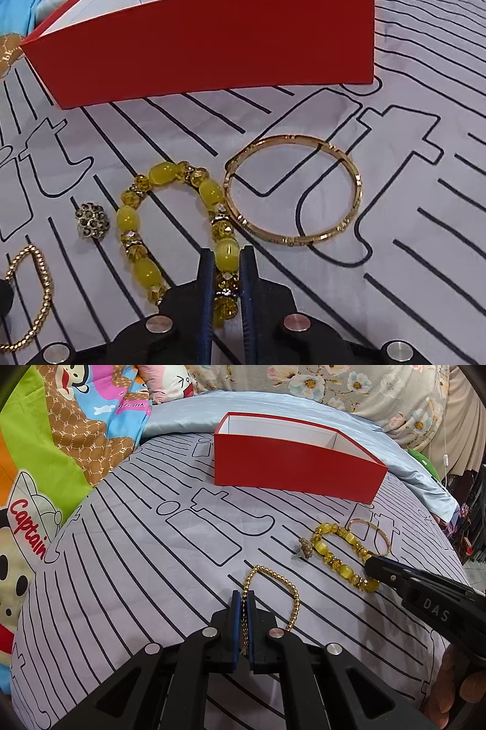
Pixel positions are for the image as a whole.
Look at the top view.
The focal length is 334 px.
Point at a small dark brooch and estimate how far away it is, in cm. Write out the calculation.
Location: (94, 227)
Endpoints: (88, 201), (96, 241)
Size in pixels = sqrt((96 - 88)^2 + (241 - 201)^2) = 41 px
Actual size: about 2.0 cm
Distance = focal length * actual size / size in pixels = 334 * 2.0 / 41 = 16.3 cm
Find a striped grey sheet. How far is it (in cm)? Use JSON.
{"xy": [468, 272], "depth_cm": 10.0}
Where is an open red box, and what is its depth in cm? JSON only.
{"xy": [215, 42], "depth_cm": 17.0}
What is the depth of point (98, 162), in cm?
18.8
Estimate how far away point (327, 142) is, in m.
0.151
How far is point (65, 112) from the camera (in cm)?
23.5
